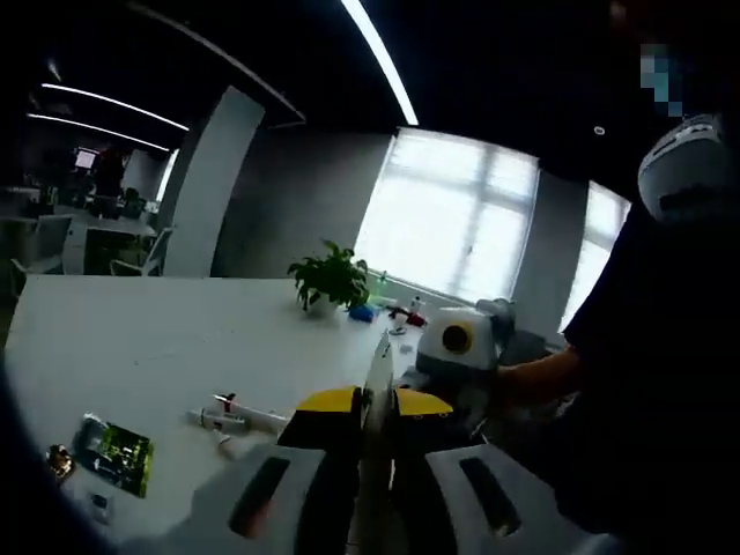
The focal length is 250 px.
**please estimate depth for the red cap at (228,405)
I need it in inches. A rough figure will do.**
Roughly 14 in

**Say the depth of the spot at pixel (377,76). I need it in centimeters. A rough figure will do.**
Roughly 197 cm

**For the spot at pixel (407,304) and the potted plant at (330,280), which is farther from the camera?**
The spot at pixel (407,304)

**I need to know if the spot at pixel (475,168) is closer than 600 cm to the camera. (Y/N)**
Y

